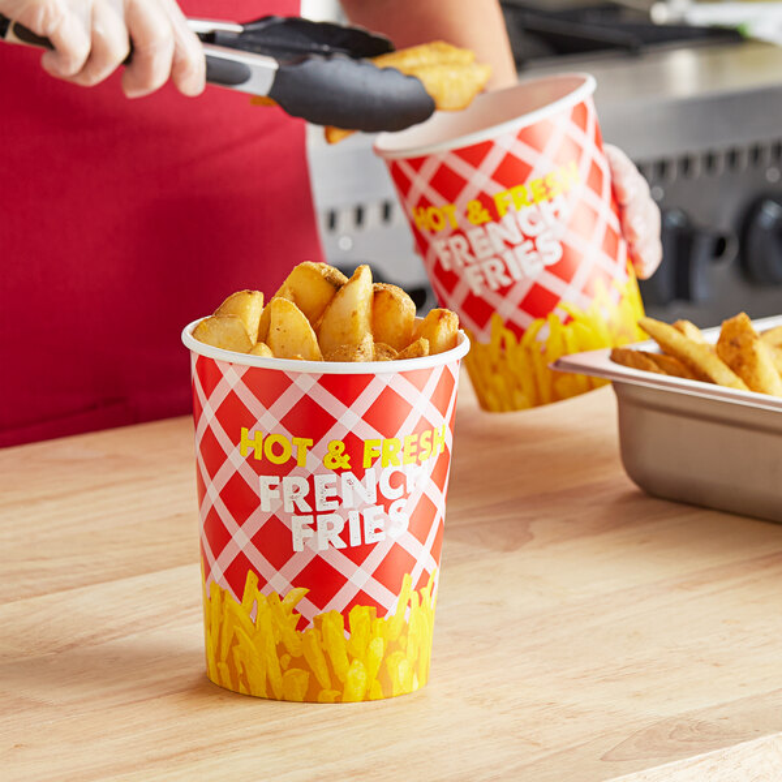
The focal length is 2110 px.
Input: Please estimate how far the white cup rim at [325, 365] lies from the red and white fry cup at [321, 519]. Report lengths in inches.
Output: 2.5in.
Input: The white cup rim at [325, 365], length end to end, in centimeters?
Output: 11.1cm.
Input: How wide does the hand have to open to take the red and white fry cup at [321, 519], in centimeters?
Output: 9.8cm.
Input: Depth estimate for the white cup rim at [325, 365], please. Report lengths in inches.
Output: 33.1in.
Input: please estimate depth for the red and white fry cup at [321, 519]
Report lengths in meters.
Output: 0.858m.
